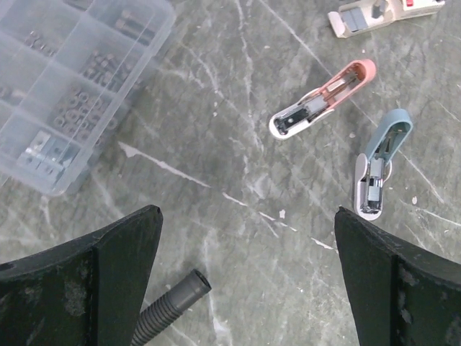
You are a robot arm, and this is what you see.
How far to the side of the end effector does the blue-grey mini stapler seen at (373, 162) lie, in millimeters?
117 mm to the right
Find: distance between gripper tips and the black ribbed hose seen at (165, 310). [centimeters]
17.0 cm
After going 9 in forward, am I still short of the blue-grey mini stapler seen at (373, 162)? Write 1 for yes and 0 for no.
0
